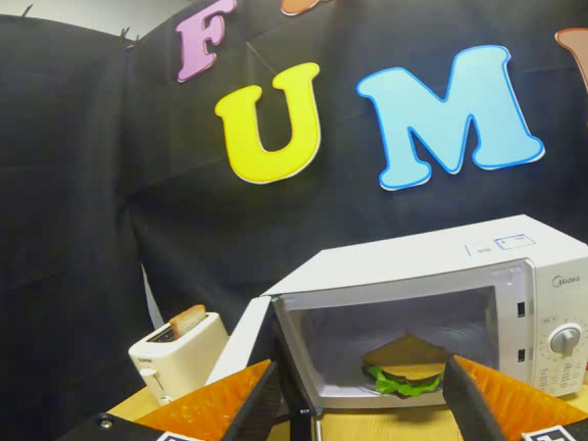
(1) Could you estimate how far the point at (161, 331) is from the camera, in m? Digits only.
Solution: 0.549
(2) Give me the range from the camera to the point at (549, 34). In m, please. Digits only.
Solution: 0.454
(3) Between the point at (308, 254) and the point at (239, 61), what's the distance, in m? Digits only.
Solution: 0.657
(4) Does the point at (308, 254) lie beyond 1.1 m of the camera? Yes or no?
Solution: No
(5) Report the depth value at the point at (558, 279). In m, please. Digits only.
Solution: 0.242
